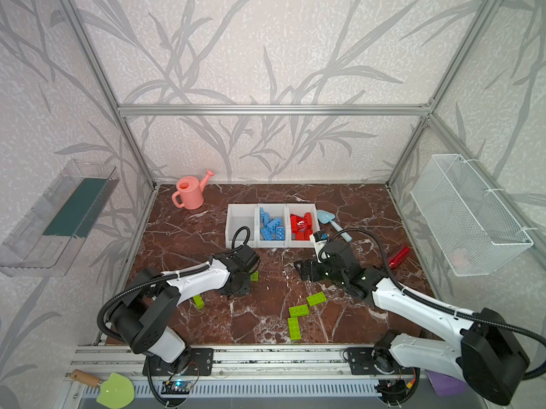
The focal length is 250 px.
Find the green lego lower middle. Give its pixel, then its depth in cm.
(298, 310), 83.9 cm
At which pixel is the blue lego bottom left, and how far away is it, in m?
(268, 233), 1.025 m
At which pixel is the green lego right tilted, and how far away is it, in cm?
(316, 299), 86.8 cm
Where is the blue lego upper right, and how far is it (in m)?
(279, 232), 0.999 m
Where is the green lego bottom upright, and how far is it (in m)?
(295, 331), 0.793 m
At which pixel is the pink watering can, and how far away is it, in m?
(189, 195), 1.067 m
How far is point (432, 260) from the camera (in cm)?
99.0
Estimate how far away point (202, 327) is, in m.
0.818
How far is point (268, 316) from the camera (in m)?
0.837
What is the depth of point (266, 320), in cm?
82.9
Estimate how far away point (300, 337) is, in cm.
78.3
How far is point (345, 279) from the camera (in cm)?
63.8
